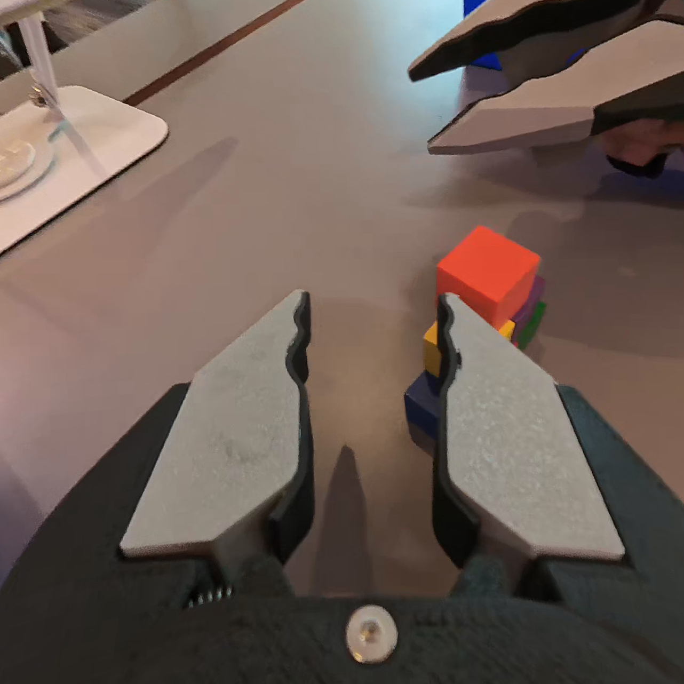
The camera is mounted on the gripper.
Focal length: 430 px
What's the range from the camera to the surface at (164, 376), in cm? Tell me briefly.
23.2 cm or so.
whats closer to the camera the surface at (88, 411) or the surface at (607, 22)
Tell me briefly.
the surface at (607, 22)
how far away is the surface at (391, 507) from the camera in this shot
Answer in cm. Answer in a sentence.
It's 17.8 cm away.
What's the depth to the surface at (98, 298), in cm? Tell me briefly.
Looks like 27.0 cm.
The surface at (548, 391) or the surface at (531, 74): which one is farther away from the camera? Tell me briefly.
the surface at (531, 74)
What is the distance between the surface at (88, 411) and the surface at (391, 507), measured point to point, in cm? Tell me briefly.
15.8 cm or so.
Distance between the surface at (607, 22) and the surface at (98, 298) please
Answer in cm. Tell me briefly.
Close to 29.7 cm.
